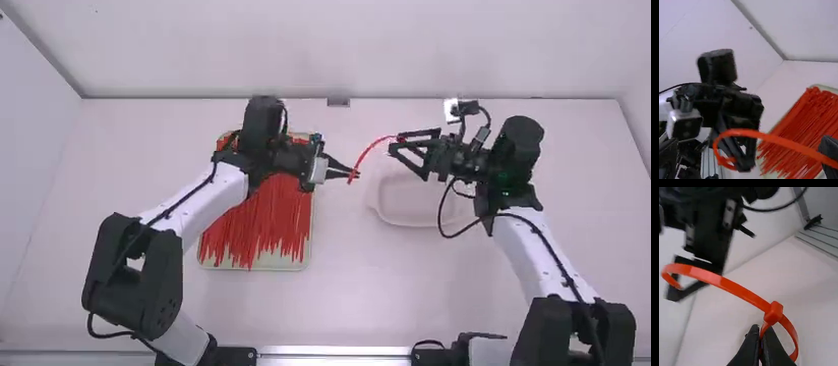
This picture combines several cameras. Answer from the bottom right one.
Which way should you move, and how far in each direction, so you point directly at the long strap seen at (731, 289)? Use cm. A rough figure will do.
Correction is 1 cm to the left and 4 cm up.

